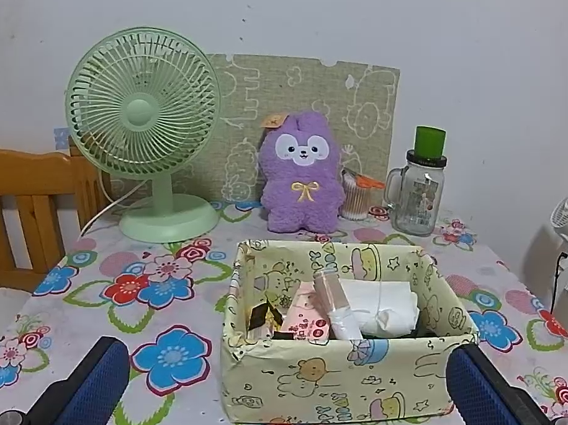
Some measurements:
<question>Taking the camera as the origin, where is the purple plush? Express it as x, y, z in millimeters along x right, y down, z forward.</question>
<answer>[25, -126, 624]</answer>
